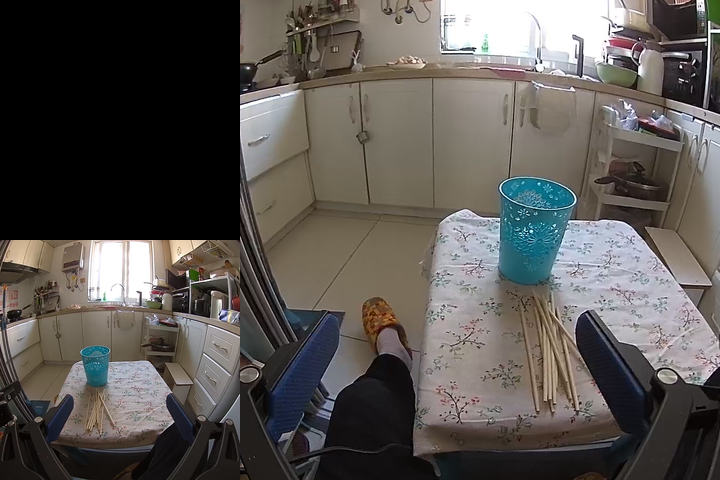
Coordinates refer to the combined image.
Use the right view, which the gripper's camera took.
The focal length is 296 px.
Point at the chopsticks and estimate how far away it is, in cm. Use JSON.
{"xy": [548, 350], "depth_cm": 36.7}
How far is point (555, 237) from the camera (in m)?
0.450
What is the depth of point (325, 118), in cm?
134.4
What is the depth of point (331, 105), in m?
1.310
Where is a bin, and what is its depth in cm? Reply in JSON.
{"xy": [534, 231], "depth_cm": 43.8}
